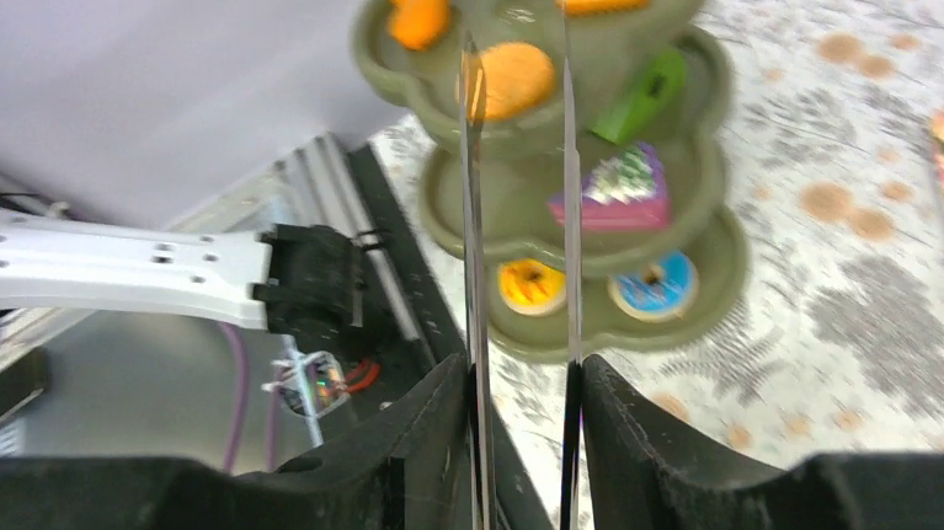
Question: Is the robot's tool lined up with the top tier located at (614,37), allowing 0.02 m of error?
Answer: No

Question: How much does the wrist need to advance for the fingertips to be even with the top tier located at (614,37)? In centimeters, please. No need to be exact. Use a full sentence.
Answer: The approach depth from the fingertips to the top tier located at (614,37) is about 17 cm.

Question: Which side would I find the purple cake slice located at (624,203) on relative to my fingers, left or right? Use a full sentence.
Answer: In the photo, the purple cake slice located at (624,203) is found to the right of the gripper.

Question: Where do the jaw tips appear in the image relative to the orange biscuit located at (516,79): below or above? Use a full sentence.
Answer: In the image, the jaw tips are below the orange biscuit located at (516,79).

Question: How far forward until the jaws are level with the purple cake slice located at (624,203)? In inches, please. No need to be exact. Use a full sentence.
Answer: The remaining forward travel before the fingers are even with the purple cake slice located at (624,203) is 6 in.

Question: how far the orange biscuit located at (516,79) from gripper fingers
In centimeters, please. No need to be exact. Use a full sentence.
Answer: The orange biscuit located at (516,79) sits 16 cm from the gripper's fingertips.

